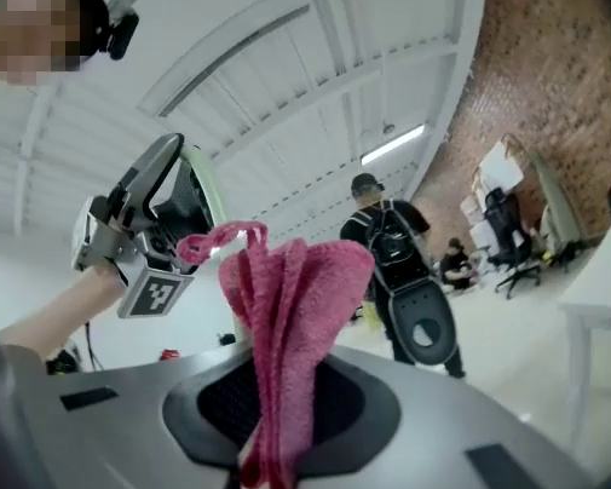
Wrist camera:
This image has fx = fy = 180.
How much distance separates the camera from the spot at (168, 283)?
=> 14 cm
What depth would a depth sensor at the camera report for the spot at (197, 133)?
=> 154 cm
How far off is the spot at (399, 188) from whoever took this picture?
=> 530 cm
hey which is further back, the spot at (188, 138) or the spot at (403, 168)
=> the spot at (403, 168)
